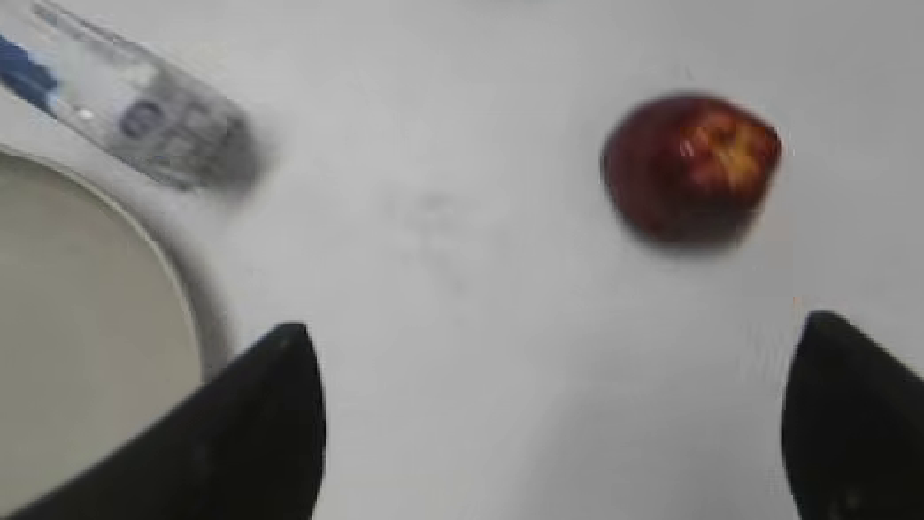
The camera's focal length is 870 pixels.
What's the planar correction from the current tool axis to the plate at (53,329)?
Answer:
left by 0.214m, then down by 0.130m
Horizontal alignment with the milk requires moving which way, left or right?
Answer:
left
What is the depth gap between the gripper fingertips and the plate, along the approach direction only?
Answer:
around 0.227m
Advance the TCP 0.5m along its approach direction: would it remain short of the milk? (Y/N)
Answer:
N
